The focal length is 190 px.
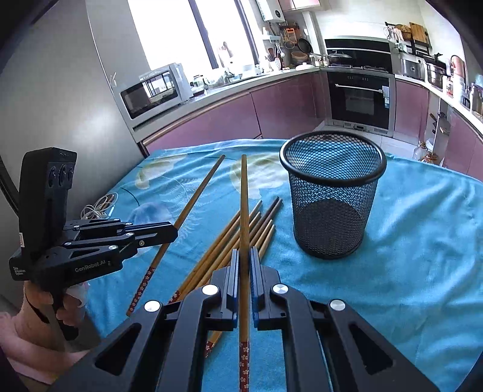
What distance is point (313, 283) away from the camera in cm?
15.3

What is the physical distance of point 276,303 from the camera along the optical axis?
74mm

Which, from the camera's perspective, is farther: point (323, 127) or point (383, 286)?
point (323, 127)

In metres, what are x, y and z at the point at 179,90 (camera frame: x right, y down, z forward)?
(-0.328, -0.615, 0.785)

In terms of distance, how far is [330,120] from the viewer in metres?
1.981

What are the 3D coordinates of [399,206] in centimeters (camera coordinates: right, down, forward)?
(20.1, -0.2, 17.4)

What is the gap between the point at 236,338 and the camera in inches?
5.27

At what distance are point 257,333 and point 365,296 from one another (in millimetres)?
102

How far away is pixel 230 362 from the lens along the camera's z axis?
0.116m

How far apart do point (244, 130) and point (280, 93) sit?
52.9 centimetres

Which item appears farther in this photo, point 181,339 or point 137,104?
point 137,104

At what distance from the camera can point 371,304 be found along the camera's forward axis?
117mm

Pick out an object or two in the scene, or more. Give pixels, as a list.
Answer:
- black wire-mesh cup (331, 205)

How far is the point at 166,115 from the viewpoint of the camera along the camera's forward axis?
2.240ft

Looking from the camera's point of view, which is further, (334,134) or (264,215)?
(264,215)

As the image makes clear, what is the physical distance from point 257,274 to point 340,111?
2430 millimetres

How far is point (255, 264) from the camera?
10.1 cm

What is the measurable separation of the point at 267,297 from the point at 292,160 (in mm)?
117
